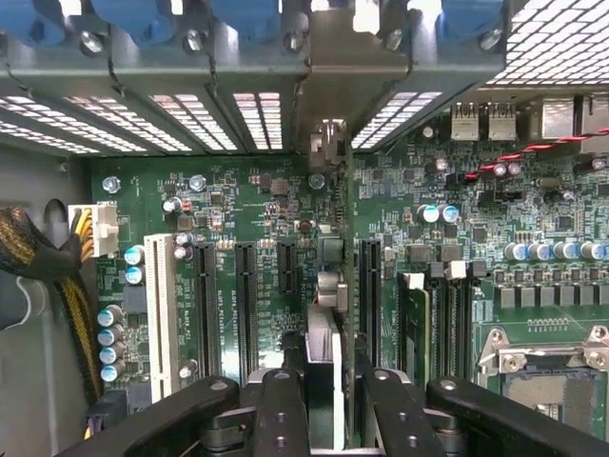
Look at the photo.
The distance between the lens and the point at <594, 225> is 192 millimetres.
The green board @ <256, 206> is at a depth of 185 millimetres.
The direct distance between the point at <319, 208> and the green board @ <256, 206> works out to 31 millimetres.
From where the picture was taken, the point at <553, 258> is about 193 millimetres away.
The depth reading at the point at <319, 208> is 186 millimetres.
